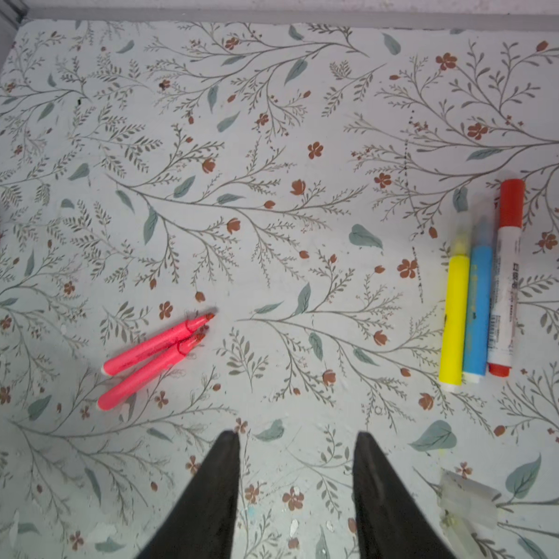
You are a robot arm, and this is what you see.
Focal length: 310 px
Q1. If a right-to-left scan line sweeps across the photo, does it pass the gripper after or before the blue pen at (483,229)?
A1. after

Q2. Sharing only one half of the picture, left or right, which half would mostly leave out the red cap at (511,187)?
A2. left

